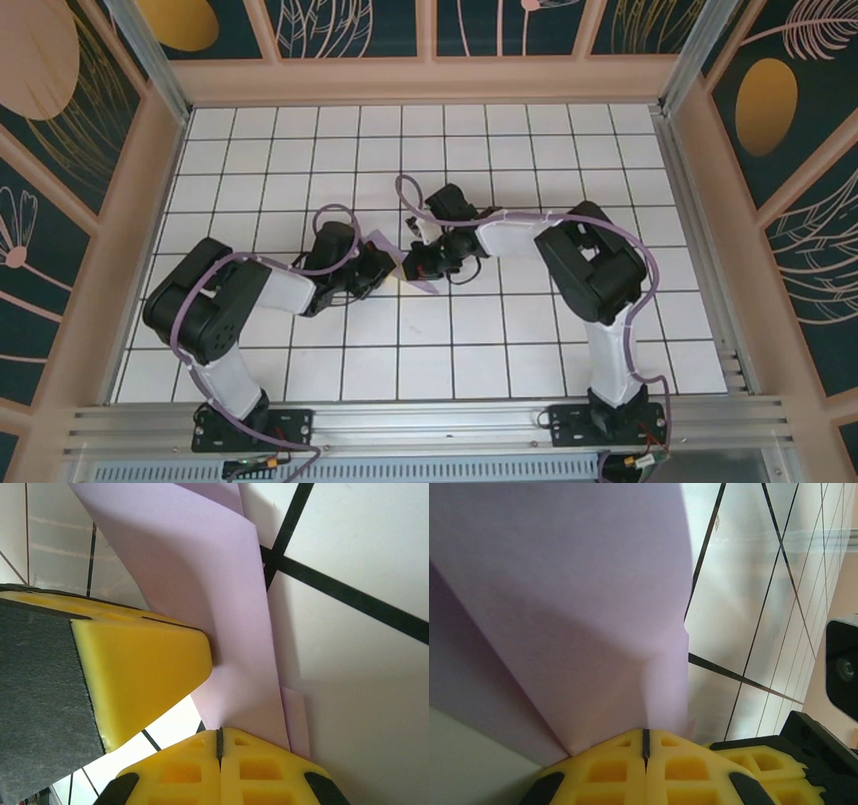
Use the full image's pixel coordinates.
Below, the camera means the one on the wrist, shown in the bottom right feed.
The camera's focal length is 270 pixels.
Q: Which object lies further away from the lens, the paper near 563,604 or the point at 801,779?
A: point at 801,779
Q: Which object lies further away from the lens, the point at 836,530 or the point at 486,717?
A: point at 836,530
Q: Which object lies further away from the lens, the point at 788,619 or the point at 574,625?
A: point at 788,619
